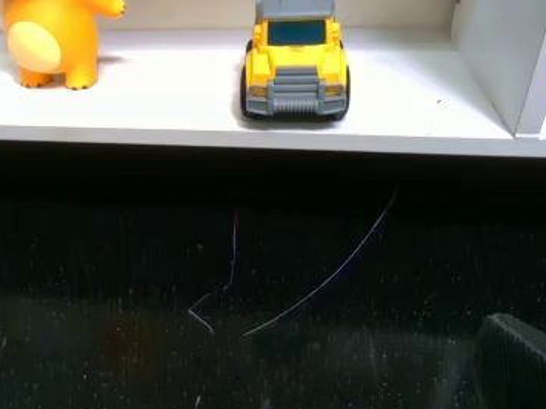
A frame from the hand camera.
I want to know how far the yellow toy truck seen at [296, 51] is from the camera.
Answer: It's roughly 27.3 cm from the lens.
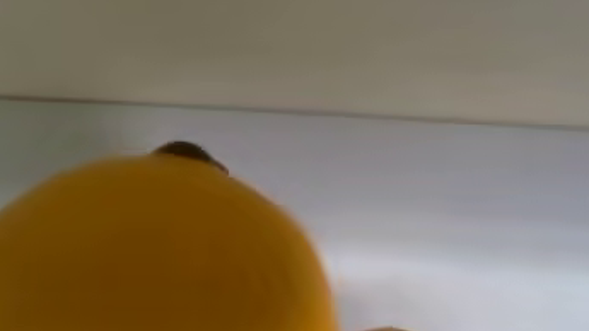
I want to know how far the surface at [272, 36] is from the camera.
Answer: It's roughly 19.9 cm from the lens.
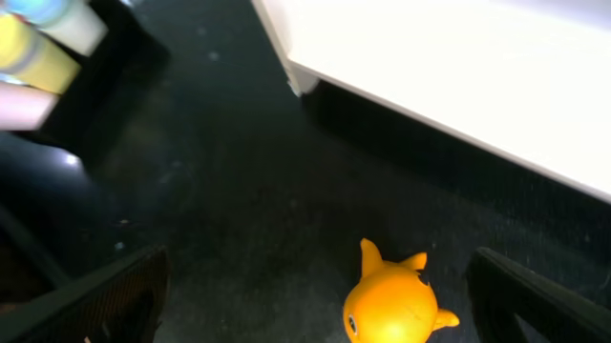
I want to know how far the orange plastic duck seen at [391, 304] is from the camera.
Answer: It's roughly 20.4 cm from the lens.
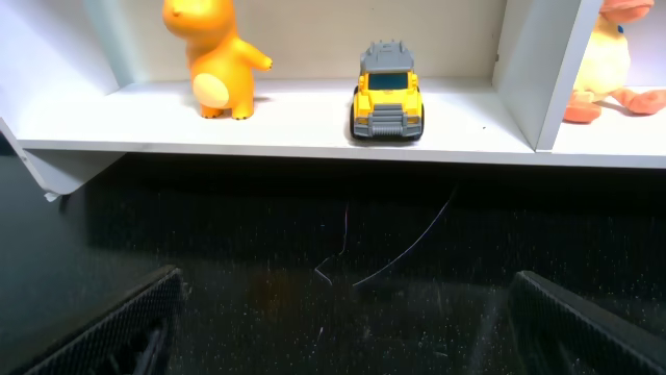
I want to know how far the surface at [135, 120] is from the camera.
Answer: It's roughly 38.7 cm from the lens.
